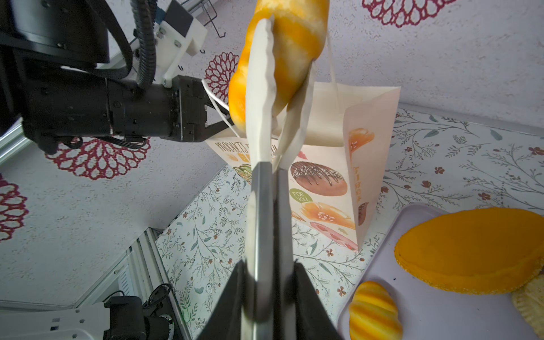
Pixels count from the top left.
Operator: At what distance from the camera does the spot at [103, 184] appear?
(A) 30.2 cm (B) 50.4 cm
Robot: (B)
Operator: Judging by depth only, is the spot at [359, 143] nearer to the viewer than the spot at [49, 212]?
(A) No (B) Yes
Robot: (B)
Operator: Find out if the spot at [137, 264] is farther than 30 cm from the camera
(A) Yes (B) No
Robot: (A)
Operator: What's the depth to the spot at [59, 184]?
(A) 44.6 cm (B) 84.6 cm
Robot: (A)
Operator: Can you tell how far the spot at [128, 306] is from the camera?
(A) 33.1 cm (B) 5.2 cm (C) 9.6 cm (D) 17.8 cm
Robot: (A)
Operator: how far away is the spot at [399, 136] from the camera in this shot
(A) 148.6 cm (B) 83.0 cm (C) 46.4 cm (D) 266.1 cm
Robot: (C)
